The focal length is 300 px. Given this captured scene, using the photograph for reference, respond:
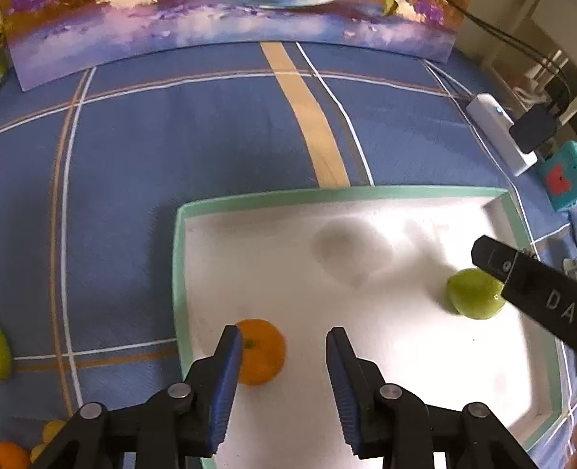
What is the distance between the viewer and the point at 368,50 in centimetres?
33.1

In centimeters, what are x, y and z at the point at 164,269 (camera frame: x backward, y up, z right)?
(-17.4, -2.1, -7.7)

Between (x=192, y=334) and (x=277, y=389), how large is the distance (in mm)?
58

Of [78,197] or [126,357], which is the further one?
[78,197]

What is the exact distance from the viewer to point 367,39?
31.9 cm

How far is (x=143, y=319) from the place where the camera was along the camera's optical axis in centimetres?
15.9

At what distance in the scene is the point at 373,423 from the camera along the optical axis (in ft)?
0.209

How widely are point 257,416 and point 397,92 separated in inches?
13.18

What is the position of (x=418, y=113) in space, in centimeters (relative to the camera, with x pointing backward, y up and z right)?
(-28.8, 13.4, 14.3)

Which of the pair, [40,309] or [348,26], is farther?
[348,26]

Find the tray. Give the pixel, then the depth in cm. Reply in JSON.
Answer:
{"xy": [179, 283], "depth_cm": 14.8}

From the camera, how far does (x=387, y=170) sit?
238 mm

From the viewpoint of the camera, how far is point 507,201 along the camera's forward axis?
9.17 inches

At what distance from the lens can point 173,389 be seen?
0.072 meters

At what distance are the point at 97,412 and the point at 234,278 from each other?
4.93 inches

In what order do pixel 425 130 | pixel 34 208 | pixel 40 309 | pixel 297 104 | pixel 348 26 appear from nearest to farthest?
1. pixel 40 309
2. pixel 34 208
3. pixel 297 104
4. pixel 425 130
5. pixel 348 26

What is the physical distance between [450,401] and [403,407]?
0.157 meters

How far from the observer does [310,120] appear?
24.2cm
